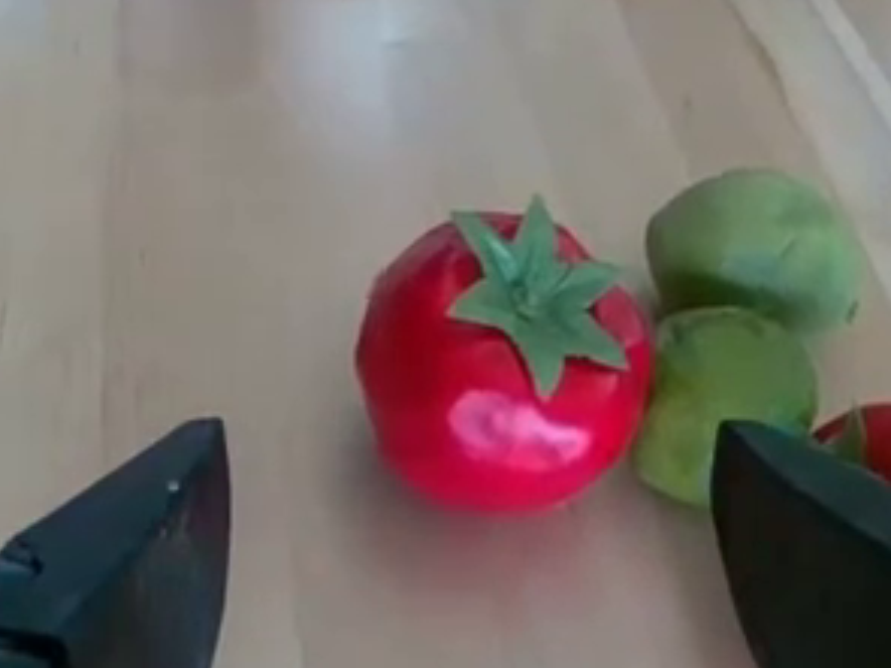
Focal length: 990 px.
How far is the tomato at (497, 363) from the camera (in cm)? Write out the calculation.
Physical size: about 6.5 cm
Opposite edges: (394, 260), (604, 470)
Size in the image = sqrt((604 - 394)^2 + (470 - 260)^2) = 297 px
Distance from the camera = focal length * physical size / size in the image = 990 * 6.5 / 297 = 21.7 cm
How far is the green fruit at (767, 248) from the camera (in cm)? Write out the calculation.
Physical size: about 5.7 cm
Opposite edges: (647, 229), (862, 263)
Size in the image = sqrt((862 - 647)^2 + (263 - 229)^2) = 218 px
Distance from the camera = focal length * physical size / size in the image = 990 * 5.7 / 218 = 25.9 cm
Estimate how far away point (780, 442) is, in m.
0.103
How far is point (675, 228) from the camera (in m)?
0.280
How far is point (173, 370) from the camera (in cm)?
26.5
